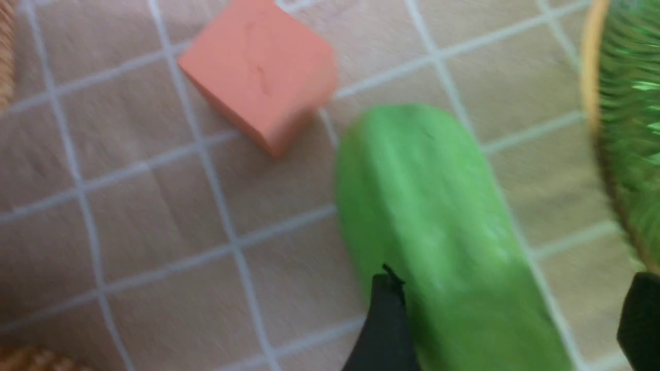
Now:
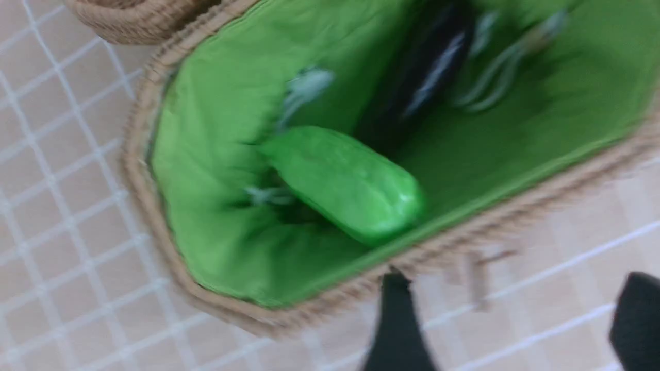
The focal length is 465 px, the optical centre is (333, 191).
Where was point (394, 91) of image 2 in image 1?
out of view
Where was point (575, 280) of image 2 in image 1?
out of view
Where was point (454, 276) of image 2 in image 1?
out of view
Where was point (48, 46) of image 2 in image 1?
out of view
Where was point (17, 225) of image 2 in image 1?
out of view
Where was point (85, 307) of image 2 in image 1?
out of view
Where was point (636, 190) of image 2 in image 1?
out of view
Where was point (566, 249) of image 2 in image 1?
out of view
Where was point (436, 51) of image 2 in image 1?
out of view
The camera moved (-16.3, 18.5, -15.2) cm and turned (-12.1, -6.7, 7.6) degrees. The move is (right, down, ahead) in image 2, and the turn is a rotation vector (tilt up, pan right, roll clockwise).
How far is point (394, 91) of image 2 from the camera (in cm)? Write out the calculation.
Match in image 1: out of view, so can't triangulate
Estimated depth ≈ 28.0 cm
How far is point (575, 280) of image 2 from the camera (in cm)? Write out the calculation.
Match in image 1: out of view, so can't triangulate
Estimated depth ≈ 32.0 cm
